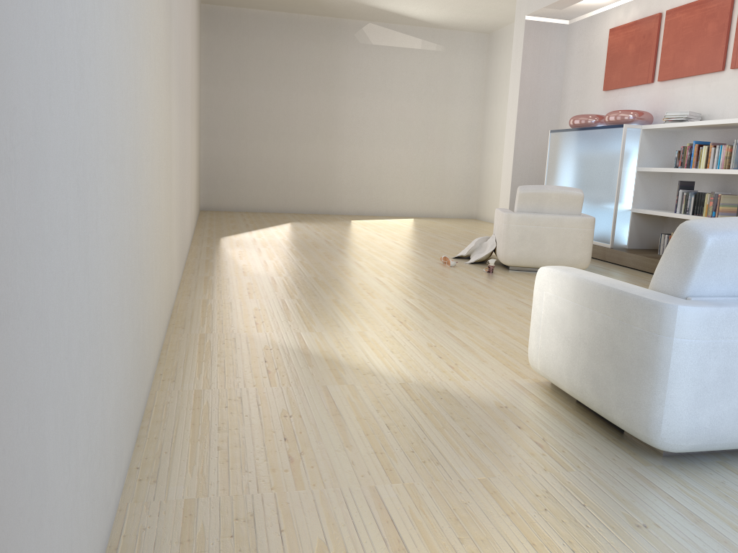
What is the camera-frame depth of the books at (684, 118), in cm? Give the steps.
Opposite edges: (663, 118), (701, 118)
Actual size across the view: about 40.9 cm
Size in pixels = 701 - 663 = 38 px
Focal length: about 640 px
Distance = focal length * actual size / size in pixels = 640 * 40.9 / 38 = 688.8 cm
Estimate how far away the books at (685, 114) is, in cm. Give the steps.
Opposite edges: (665, 113), (702, 115)
Actual size across the view: about 39.2 cm
Size in pixels = sqrt((702 - 665)^2 + (115 - 113)^2) = 37 px
Distance = focal length * actual size / size in pixels = 640 * 39.2 / 37 = 678.1 cm
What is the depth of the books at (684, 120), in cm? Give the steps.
Opposite edges: (663, 120), (700, 119)
Actual size across the view: about 40.5 cm
Size in pixels = sqrt((700 - 663)^2 + (120 - 119)^2) = 37 px
Distance = focal length * actual size / size in pixels = 640 * 40.5 / 37 = 700.5 cm
